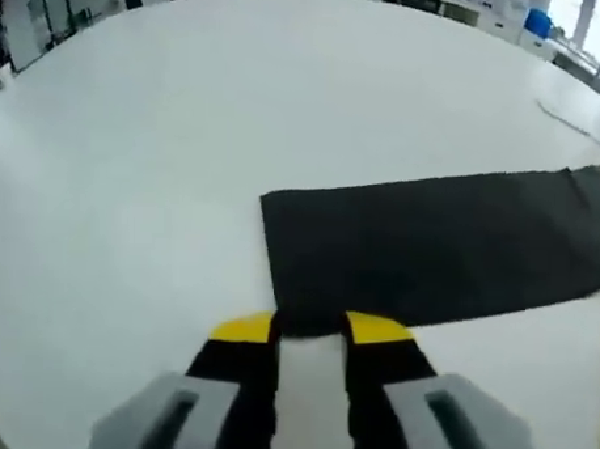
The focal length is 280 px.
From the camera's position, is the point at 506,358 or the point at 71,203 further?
the point at 71,203

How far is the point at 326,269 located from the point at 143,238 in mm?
117

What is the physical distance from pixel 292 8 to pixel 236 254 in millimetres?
675

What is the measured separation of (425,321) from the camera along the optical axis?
13.0 centimetres

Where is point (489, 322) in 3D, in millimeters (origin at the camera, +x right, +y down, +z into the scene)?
(109, 60, 127)

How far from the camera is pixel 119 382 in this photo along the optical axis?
107 millimetres

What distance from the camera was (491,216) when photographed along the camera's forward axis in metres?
0.167

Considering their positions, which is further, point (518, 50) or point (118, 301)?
point (518, 50)

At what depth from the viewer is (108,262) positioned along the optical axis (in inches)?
5.85

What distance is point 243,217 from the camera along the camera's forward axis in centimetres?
17.1

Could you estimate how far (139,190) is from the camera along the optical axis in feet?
0.604

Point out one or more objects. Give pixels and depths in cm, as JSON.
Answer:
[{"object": "dark sleeve", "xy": [439, 245], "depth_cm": 15.7}]

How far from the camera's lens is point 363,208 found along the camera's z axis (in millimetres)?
172

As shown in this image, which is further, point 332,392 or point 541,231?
point 541,231

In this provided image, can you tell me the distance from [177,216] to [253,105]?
13.9 cm

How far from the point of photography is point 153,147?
8.38 inches

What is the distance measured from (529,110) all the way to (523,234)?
0.286 meters

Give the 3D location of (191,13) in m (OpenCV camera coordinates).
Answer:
(-0.315, -0.587, 0.572)
